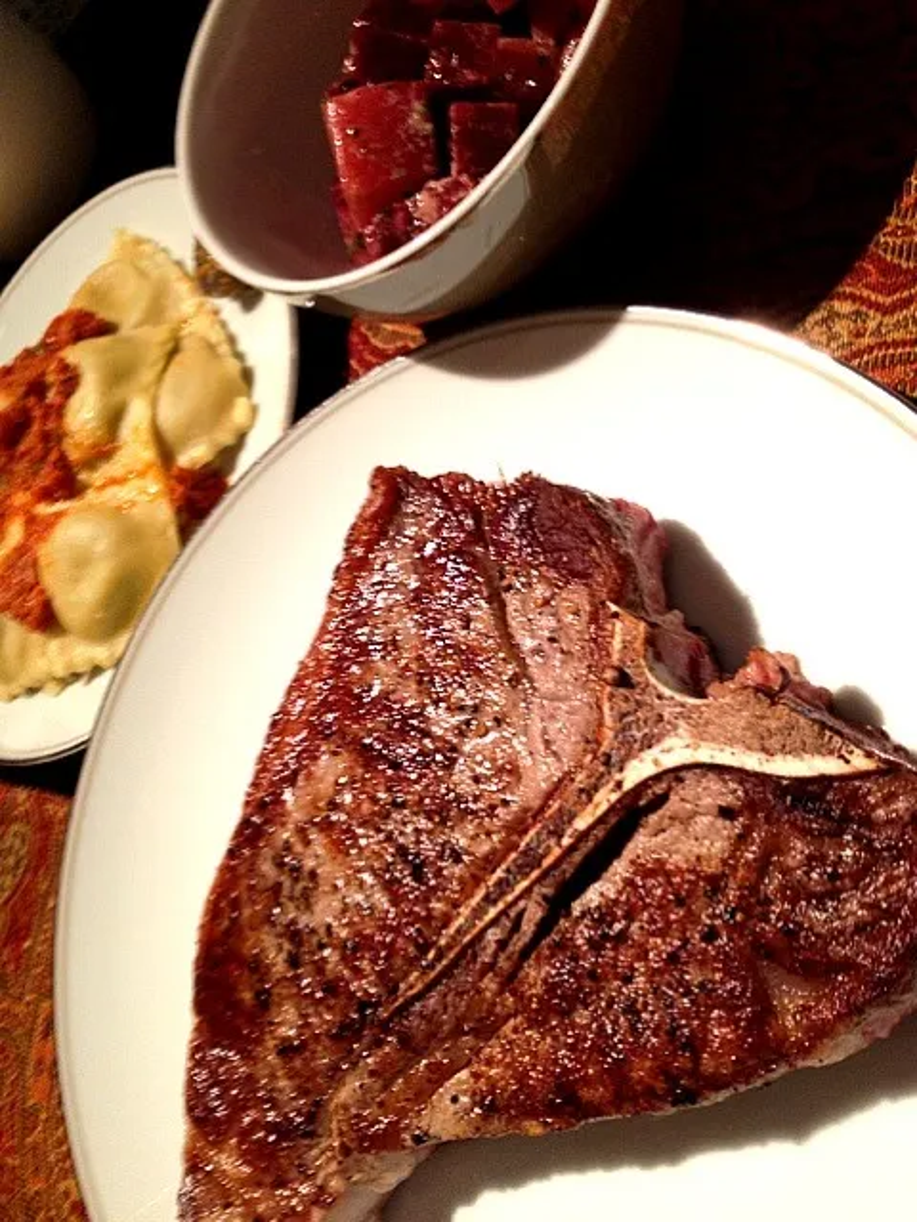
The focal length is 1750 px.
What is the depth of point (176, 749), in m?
0.499
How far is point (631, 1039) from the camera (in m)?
0.391
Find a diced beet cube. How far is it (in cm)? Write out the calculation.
Location: (381, 144)
Opposite edges: (363, 228), (392, 83)
Size in the image = sqrt((392 - 363)^2 + (228 - 83)^2) = 148 px
Actual size: about 3.8 cm
Distance from the camera = focal length * actual size / size in the image = 1750 * 3.8 / 148 = 44.9 cm
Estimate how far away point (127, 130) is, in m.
0.621
